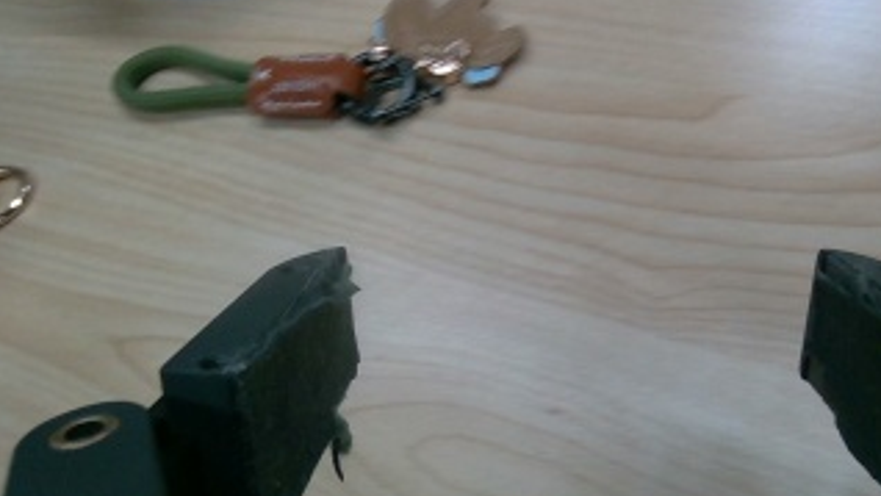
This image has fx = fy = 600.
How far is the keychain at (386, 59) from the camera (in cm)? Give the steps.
Physical span ≈ 13.8 cm
Endpoints: (150, 113), (518, 30)
Span in the image = √((518 - 150)² + (113 - 30)²) = 377 px
Distance = focal length × physical span / span in the image = 600 × 13.8 / 377 = 22.0 cm
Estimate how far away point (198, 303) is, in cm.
17.6
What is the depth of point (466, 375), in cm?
15.3
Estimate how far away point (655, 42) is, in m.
0.205
